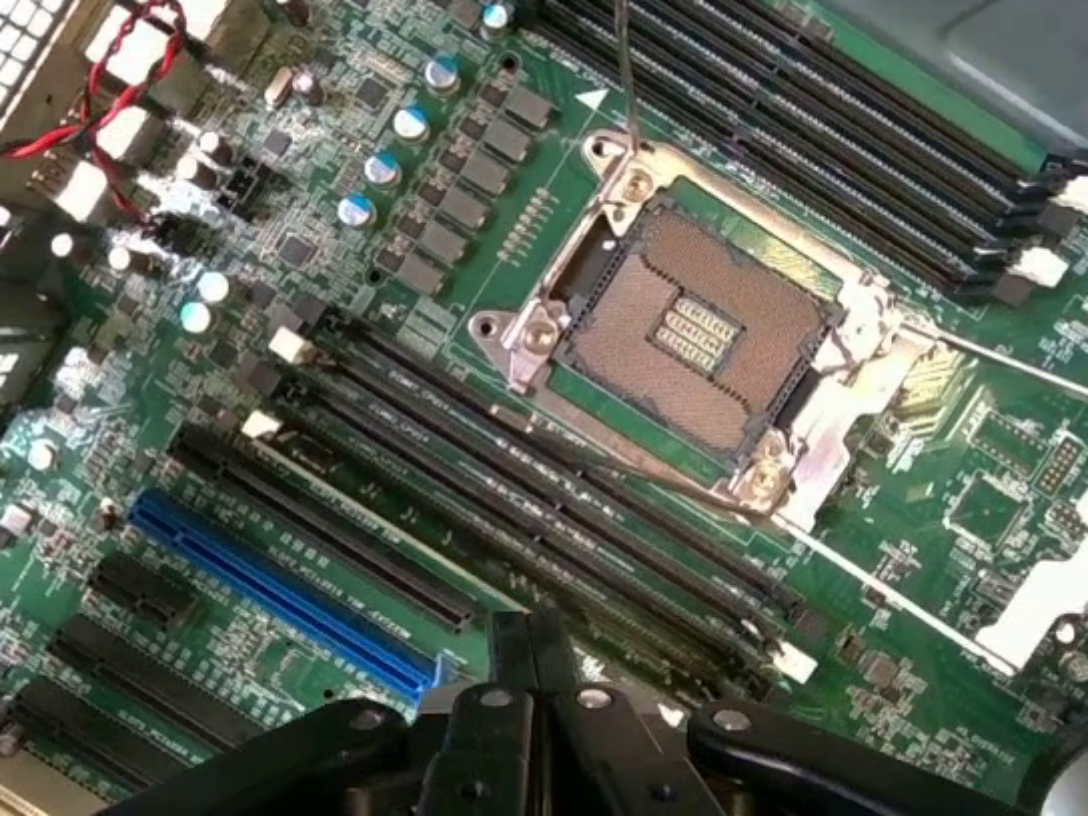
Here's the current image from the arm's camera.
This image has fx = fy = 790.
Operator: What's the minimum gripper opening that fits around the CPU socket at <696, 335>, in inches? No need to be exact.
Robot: 2
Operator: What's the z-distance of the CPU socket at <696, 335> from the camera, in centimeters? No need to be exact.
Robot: 21
